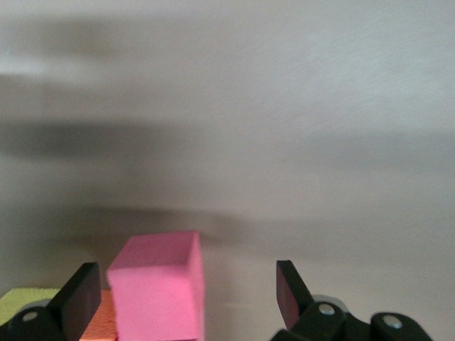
to reach the pink block the gripper should move how much each direction in its frame
[1] 2.3 cm to the right, 1.9 cm down, 2.6 cm forward
[2] 2.3 cm to the left, 1.9 cm down, 2.6 cm forward
2
